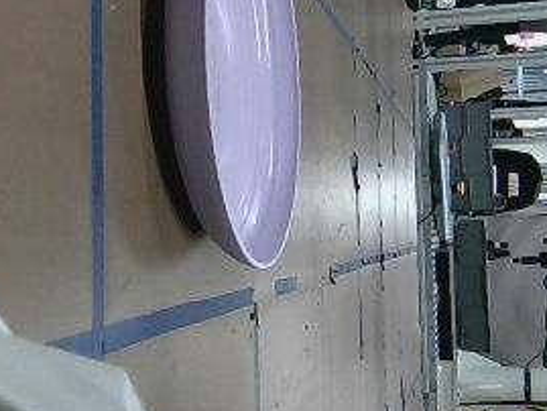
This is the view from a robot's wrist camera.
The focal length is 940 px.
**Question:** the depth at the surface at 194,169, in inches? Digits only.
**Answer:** 15.6

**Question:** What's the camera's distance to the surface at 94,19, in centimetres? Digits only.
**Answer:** 32.9

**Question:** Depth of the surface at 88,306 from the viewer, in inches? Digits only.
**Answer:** 12.7

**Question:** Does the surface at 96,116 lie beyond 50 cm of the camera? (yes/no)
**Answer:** no

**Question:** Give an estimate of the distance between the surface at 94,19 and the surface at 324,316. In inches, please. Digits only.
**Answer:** 20.8

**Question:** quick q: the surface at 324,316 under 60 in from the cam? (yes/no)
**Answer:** yes

